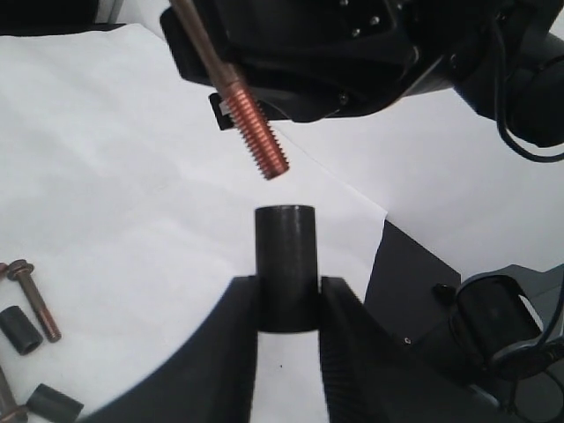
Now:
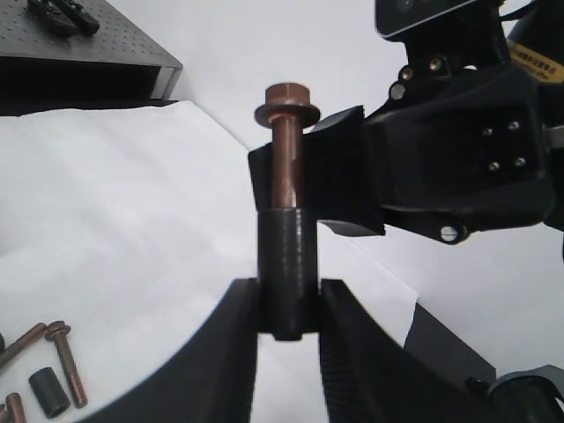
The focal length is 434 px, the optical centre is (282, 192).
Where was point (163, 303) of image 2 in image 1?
[131, 236]
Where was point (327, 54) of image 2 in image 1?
out of view
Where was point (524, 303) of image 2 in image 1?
[487, 211]
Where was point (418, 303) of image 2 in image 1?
[386, 220]
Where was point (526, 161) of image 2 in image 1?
moved
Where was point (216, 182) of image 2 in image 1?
[176, 111]
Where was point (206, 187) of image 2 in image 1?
[166, 116]
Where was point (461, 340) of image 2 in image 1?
[428, 251]
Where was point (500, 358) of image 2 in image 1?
[464, 264]
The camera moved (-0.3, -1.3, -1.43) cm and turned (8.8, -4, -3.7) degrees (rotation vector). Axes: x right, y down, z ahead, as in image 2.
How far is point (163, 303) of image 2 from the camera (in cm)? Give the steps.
Match in image 1: (131, 236)
Lens distortion: small
With the camera's turn undone = (131, 236) rotated by (-8.8, 4, 3.7) degrees = (156, 294)
Shift in y = 294 - 303 = -9 px, too small to triangulate
Depth by eye ~ 47.1 cm
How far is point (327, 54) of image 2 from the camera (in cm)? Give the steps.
Match in image 1: out of view, so can't triangulate
Depth by eye ~ 75.0 cm
